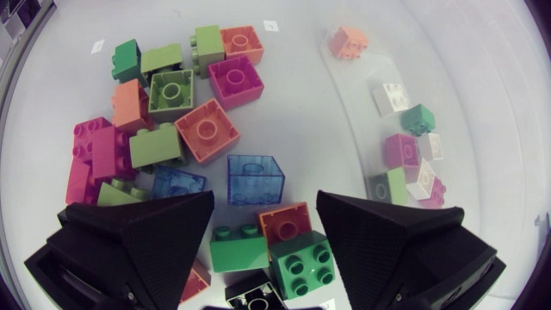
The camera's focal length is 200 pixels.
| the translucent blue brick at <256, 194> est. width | 31 mm |
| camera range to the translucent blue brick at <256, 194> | 108 mm |
